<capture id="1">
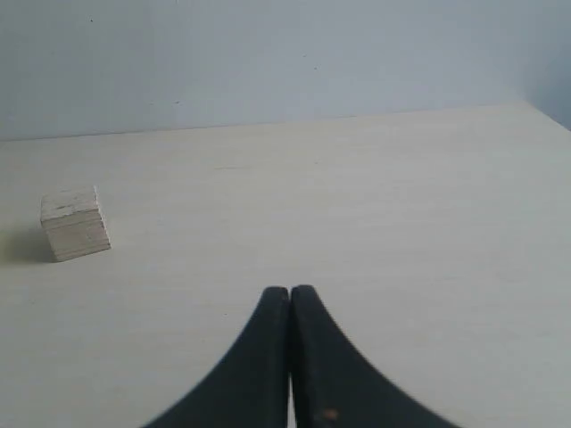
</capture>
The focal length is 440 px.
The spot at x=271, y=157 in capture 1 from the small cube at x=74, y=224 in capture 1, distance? 26.1 cm
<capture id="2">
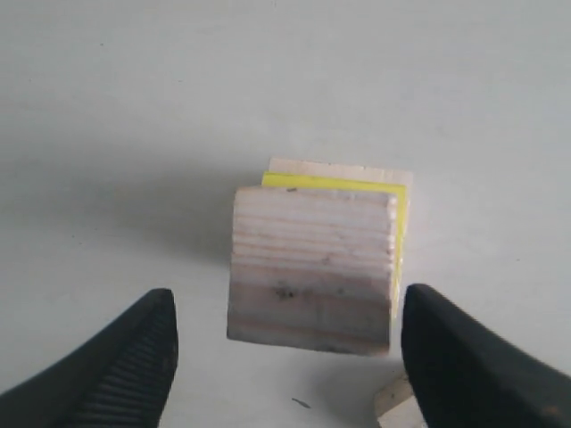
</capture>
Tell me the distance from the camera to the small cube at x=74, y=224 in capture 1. 41.1 cm
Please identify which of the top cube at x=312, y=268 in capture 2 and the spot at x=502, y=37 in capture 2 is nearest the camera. the top cube at x=312, y=268 in capture 2
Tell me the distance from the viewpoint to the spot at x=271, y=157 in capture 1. 58.5 cm
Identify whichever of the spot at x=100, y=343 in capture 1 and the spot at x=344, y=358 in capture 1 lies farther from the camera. the spot at x=100, y=343 in capture 1
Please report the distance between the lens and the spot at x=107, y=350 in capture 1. 33.4 cm
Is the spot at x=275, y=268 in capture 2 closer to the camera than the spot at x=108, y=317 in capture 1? yes
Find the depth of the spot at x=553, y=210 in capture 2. 29.3 cm
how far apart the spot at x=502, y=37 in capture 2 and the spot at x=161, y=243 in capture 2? 28.7 cm
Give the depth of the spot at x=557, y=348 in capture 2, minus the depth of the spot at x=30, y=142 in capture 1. -36.9 cm
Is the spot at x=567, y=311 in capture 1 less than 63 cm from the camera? yes
